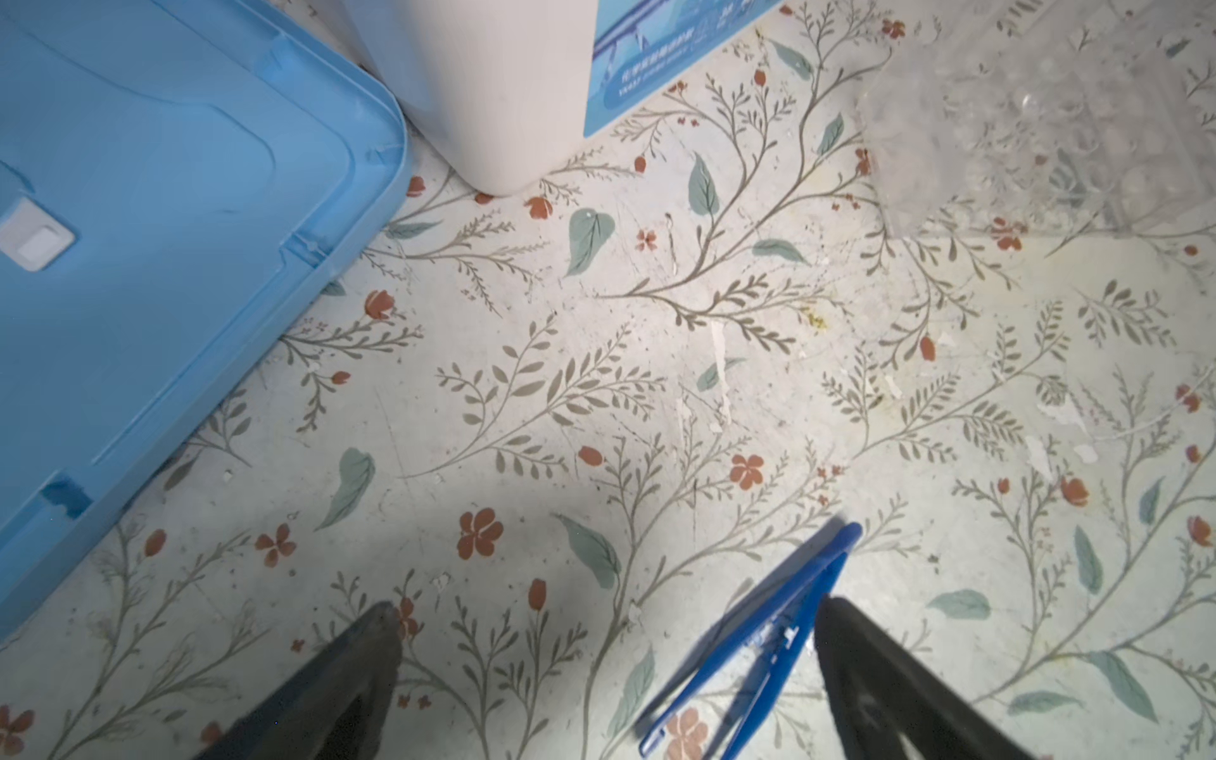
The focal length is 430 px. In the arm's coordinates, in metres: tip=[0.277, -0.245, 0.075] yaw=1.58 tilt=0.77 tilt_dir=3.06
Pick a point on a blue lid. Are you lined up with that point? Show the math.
Blue lid: pixel (200, 140)
Spot straight below the gripper: (589, 587)
Gap right in the picture ≈ -0.162 m
Gap up in the picture ≈ 0.162 m
Picture right, in the arm's axes = (cos(yaw), sin(yaw)) = (cos(1.58), sin(1.58)) = (-0.009, 1.000)
Picture up, in the arm's axes = (-sin(yaw), cos(yaw)) = (-1.000, -0.009)
Move = gap right * picture right + gap up * picture up = -0.162 * (-0.009, 1.000) + 0.162 * (-1.000, -0.009) = (-0.161, -0.163) m
New position = tip + move = (0.277, -0.245) + (-0.161, -0.163) = (0.116, -0.408) m
Length of the move = sqrt((-0.161)^2 + (-0.163)^2) = 0.229 m
Lined up (within 0.02 m)? 0.229 >= 0.02, so no
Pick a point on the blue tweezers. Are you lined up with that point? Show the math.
Blue tweezers: pixel (812, 581)
Spot straight below the gripper: (589, 587)
Gap right in the picture ≈ 0.083 m
Gap up in the picture ≈ 0.001 m
Picture right, in the arm's axes = (cos(yaw), sin(yaw)) = (cos(1.58), sin(1.58)) = (-0.009, 1.000)
Picture up, in the arm's axes = (-sin(yaw), cos(yaw)) = (-1.000, -0.009)
Move = gap right * picture right + gap up * picture up = 0.083 * (-0.009, 1.000) + 0.001 * (-1.000, -0.009) = (-0.002, 0.083) m
New position = tip + move = (0.277, -0.245) + (-0.002, 0.083) = (0.275, -0.162) m
Length of the move = sqrt((-0.002)^2 + 0.083^2) = 0.083 m
Lined up (within 0.02 m)? 0.083 >= 0.02, so no
